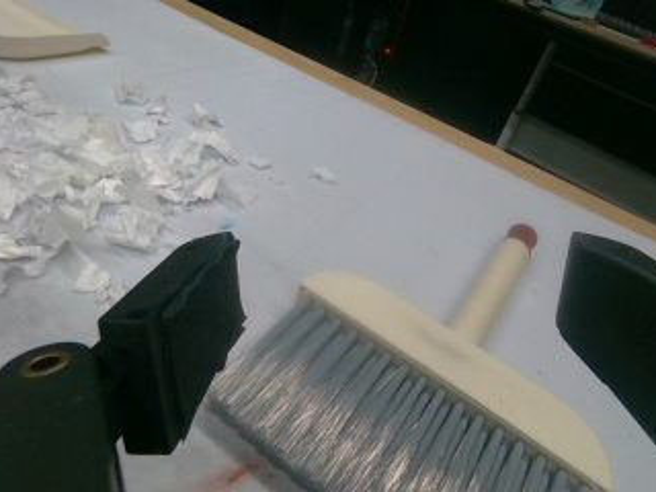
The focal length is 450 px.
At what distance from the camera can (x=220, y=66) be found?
473 millimetres

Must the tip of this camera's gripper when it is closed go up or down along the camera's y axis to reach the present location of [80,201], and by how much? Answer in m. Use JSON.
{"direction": "up", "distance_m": 0.032}

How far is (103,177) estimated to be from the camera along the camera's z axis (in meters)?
0.289

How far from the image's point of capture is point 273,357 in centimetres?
19.5

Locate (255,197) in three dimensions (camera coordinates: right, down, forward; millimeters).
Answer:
(-48, -33, 308)

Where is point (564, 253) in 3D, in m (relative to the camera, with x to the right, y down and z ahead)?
(0.189, 0.006, 0.341)

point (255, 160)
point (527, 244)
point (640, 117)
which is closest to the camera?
point (527, 244)

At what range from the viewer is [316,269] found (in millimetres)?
266

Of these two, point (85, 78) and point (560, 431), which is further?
point (85, 78)

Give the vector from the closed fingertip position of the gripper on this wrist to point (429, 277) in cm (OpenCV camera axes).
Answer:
(4.7, 1.4, 17.1)

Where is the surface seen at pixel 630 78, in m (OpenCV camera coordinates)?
(0.948, -0.525, 1.314)

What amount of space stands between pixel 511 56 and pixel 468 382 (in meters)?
1.636

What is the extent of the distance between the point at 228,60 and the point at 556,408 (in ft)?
1.499

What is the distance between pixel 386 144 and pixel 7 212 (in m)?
0.291

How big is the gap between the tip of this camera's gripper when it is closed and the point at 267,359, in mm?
102

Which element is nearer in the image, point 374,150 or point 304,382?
point 304,382

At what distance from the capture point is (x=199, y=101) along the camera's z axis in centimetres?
40.1

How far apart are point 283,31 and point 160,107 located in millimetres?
1300

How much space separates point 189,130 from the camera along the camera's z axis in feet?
1.180

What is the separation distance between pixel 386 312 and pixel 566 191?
350mm

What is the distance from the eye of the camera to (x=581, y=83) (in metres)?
1.406

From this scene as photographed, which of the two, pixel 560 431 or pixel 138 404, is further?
pixel 560 431

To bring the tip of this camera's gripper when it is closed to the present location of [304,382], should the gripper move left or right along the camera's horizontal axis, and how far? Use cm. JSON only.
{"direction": "left", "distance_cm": 2.8}

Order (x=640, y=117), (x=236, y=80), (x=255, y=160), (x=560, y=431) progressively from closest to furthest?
(x=560, y=431)
(x=255, y=160)
(x=236, y=80)
(x=640, y=117)

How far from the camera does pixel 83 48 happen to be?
0.414 m

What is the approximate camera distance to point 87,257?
0.775 ft

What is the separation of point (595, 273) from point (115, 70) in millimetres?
437
